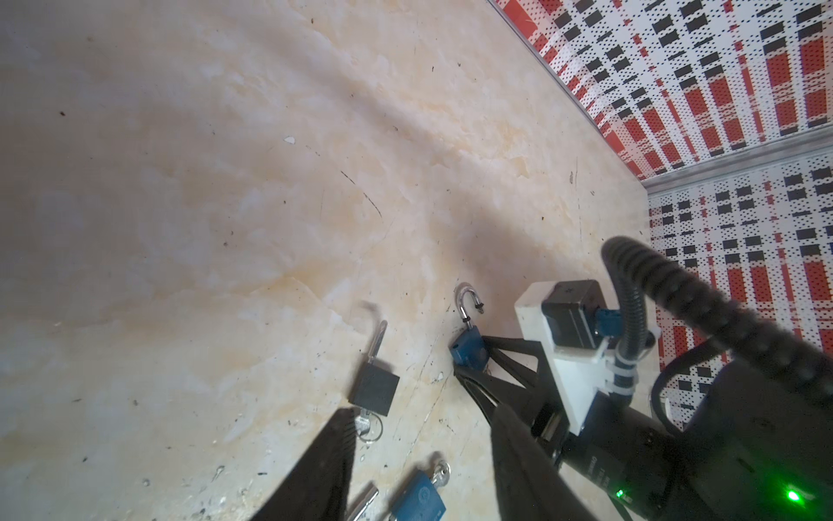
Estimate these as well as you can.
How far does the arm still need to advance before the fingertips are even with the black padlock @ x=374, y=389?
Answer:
0.093 m
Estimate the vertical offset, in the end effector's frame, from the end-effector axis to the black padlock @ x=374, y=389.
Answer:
down by 0.092 m
